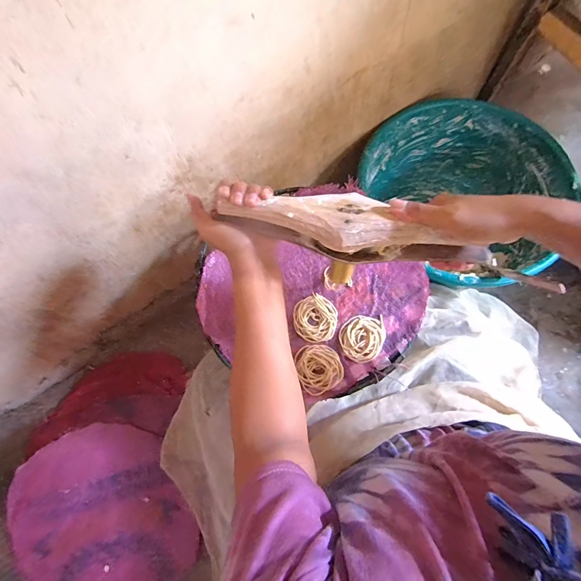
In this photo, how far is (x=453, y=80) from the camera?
0.830m

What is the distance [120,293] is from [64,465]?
0.377m

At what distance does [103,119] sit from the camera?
421 mm

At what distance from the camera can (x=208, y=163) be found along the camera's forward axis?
573 mm

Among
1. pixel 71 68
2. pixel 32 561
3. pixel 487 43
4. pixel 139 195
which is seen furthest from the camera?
pixel 487 43

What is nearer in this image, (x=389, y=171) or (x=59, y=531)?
(x=59, y=531)

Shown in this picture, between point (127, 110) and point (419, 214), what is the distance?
36.7cm

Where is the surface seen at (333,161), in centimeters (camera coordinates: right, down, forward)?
(10.0, -29.2, 79.6)

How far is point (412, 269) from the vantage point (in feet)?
1.820

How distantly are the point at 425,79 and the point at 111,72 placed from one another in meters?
0.656

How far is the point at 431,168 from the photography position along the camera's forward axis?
92.3 centimetres

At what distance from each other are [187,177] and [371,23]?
1.250ft

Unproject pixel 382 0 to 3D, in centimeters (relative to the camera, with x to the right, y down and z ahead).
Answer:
(14.1, -44.0, 53.9)

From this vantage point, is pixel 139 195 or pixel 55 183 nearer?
pixel 55 183

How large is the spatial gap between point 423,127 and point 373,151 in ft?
0.555

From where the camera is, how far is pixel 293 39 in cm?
49.9

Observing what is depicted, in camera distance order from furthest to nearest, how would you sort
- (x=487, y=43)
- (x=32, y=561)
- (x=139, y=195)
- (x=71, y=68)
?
1. (x=487, y=43)
2. (x=32, y=561)
3. (x=139, y=195)
4. (x=71, y=68)

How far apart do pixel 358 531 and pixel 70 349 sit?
0.703 m

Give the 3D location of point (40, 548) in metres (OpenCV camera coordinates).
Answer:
(-0.478, 0.496, 0.654)

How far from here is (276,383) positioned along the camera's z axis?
0.386 meters

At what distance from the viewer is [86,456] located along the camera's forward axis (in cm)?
71.4

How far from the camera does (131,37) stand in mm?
375
